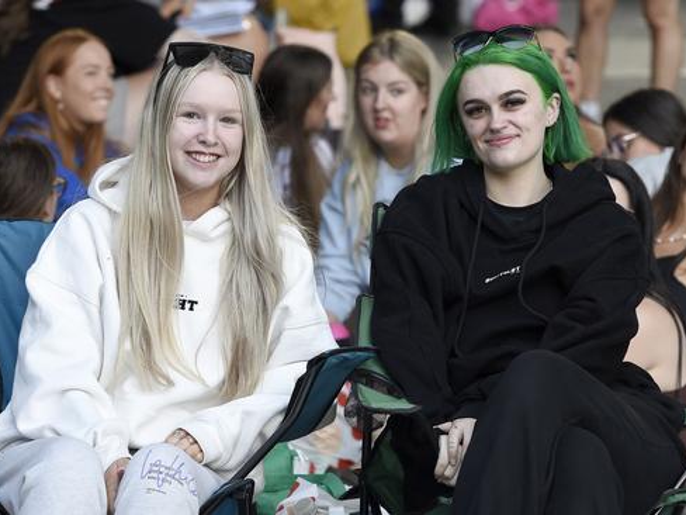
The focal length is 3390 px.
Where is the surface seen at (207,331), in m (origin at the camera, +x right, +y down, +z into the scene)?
(-0.34, 0.18, 8.46)

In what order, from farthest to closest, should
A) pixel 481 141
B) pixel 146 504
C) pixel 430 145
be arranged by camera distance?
pixel 430 145 > pixel 481 141 > pixel 146 504

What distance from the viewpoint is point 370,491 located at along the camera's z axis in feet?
27.1

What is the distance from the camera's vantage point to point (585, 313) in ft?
27.4

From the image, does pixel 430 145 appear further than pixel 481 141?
Yes

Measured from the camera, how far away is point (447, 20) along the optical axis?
2390 centimetres

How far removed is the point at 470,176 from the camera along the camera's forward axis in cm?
891

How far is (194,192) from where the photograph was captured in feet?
28.5

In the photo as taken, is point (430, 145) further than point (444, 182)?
Yes

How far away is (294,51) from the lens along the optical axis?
13.9 meters

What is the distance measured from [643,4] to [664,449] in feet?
26.6

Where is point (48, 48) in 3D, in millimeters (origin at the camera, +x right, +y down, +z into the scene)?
(-1170, -829, 13472)

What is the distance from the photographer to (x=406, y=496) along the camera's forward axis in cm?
822

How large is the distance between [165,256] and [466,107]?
3.08ft

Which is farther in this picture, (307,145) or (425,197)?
(307,145)

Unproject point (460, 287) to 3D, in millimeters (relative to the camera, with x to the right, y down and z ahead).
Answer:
(297, 76, 8576)

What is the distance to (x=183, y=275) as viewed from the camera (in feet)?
27.9

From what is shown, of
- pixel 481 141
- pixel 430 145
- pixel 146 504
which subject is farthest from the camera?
pixel 430 145

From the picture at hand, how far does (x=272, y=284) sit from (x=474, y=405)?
62 cm

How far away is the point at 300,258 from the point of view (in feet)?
28.4

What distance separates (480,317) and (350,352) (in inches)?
34.1

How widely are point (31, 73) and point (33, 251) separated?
183 inches

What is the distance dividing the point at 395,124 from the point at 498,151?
370 centimetres
